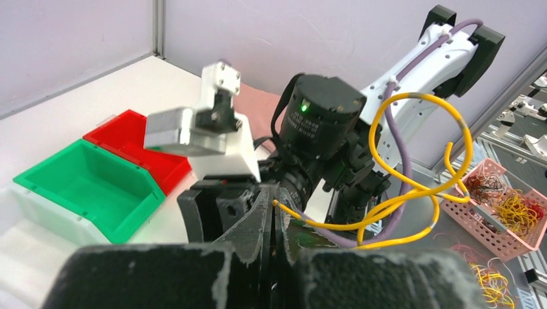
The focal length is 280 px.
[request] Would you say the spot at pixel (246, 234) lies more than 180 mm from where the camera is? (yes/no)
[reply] no
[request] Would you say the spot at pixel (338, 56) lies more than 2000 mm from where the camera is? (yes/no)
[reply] no
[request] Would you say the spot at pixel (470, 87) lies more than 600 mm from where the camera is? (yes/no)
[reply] no
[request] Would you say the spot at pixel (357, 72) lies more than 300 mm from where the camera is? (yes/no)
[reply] yes
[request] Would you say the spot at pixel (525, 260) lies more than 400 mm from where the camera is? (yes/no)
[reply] yes
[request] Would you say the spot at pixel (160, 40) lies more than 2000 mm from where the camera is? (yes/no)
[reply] no
